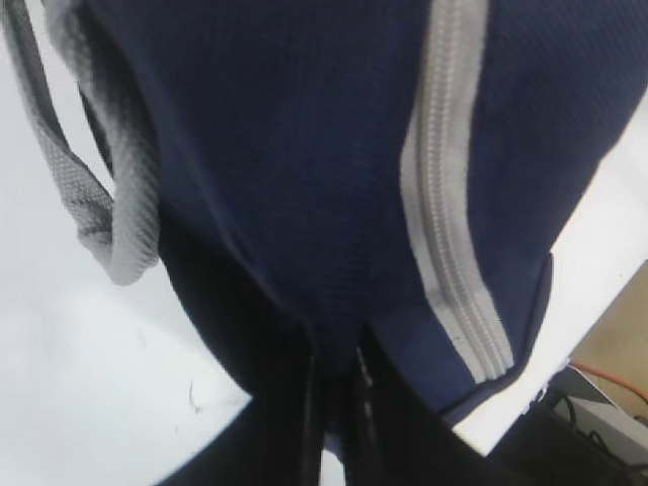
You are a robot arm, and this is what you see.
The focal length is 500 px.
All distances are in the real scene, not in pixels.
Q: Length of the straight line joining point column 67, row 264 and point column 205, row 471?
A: 0.30 m
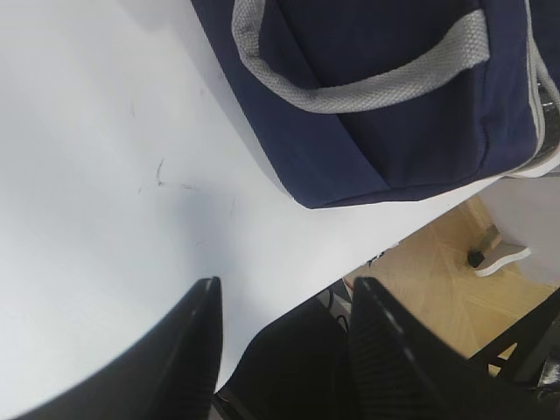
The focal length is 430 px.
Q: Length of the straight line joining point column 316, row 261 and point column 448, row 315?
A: 1.18 m
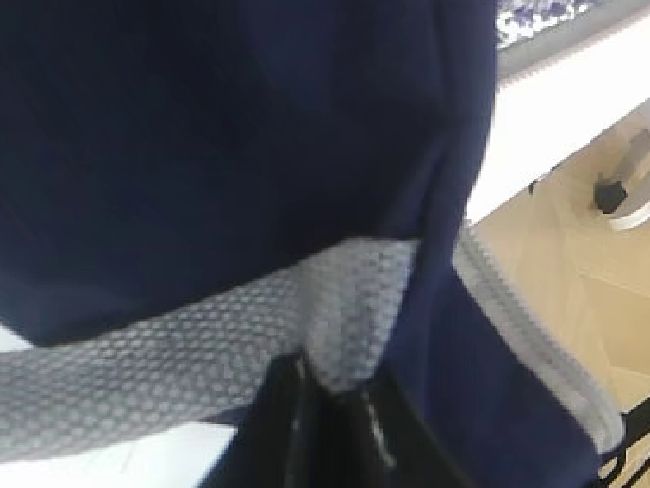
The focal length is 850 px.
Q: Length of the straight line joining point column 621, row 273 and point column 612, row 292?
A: 0.04 m
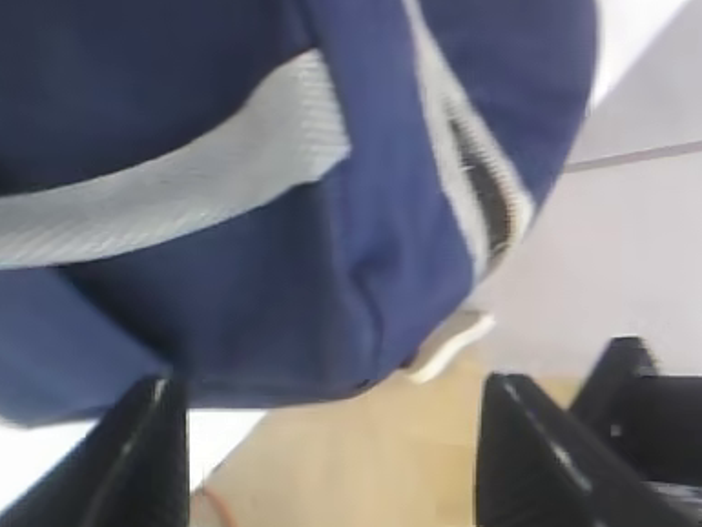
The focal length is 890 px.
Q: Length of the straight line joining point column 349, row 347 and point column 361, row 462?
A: 1.31 m
